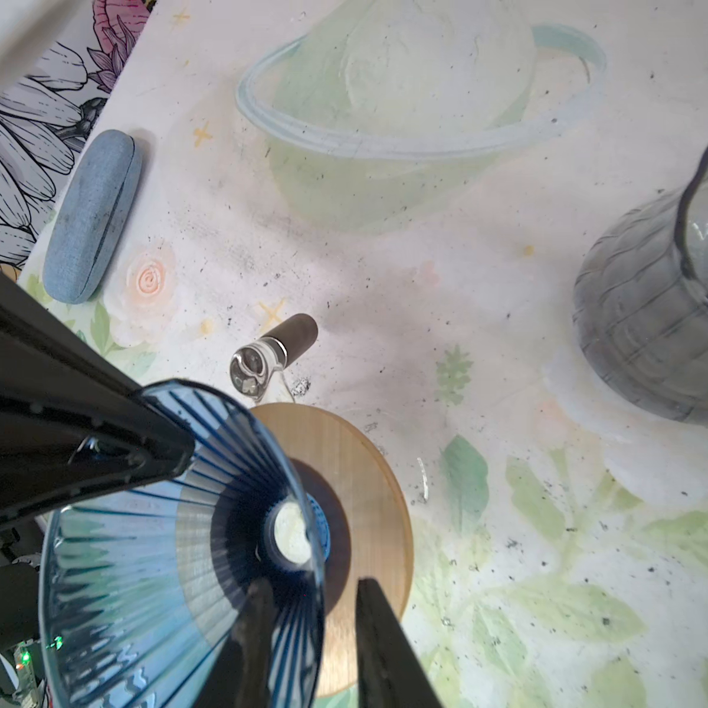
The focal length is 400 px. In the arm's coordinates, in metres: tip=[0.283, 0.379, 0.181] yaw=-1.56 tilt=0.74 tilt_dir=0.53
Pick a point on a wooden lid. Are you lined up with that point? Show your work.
Wooden lid: pixel (343, 468)
Going straight down, the gripper lands at: (365, 553)
Gap right in the image ≈ -0.008 m
Gap up in the image ≈ 0.026 m
Image right, in the arm's axes = (cos(yaw), sin(yaw)) = (cos(-1.56), sin(-1.56)) = (0.011, -1.000)
Image up, in the arm's axes = (-sin(yaw), cos(yaw)) = (1.000, 0.011)
Move = gap right * image right + gap up * image up = -0.008 * (0.011, -1.000) + 0.026 * (1.000, 0.011) = (0.026, 0.008) m
Goal = tip + move = (0.283, 0.379) + (0.026, 0.008) = (0.309, 0.387) m
Length of the move = sqrt(0.026^2 + 0.008^2) = 0.027 m
Lined up (within 0.02 m)? 0.027 >= 0.02, so no
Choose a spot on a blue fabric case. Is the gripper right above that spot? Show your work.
Blue fabric case: pixel (103, 185)
Going straight down, the gripper lands at: (365, 553)
Gap right in the image ≈ -0.264 m
Gap up in the image ≈ 0.252 m
Image right, in the arm's axes = (cos(yaw), sin(yaw)) = (cos(-1.56), sin(-1.56)) = (0.011, -1.000)
Image up, in the arm's axes = (-sin(yaw), cos(yaw)) = (1.000, 0.011)
Move = gap right * image right + gap up * image up = -0.264 * (0.011, -1.000) + 0.252 * (1.000, 0.011) = (0.249, 0.267) m
Goal = tip + move = (0.283, 0.379) + (0.249, 0.267) = (0.532, 0.646) m
Length of the move = sqrt(0.249^2 + 0.267^2) = 0.365 m
Lined up (within 0.02 m)? 0.365 >= 0.02, so no
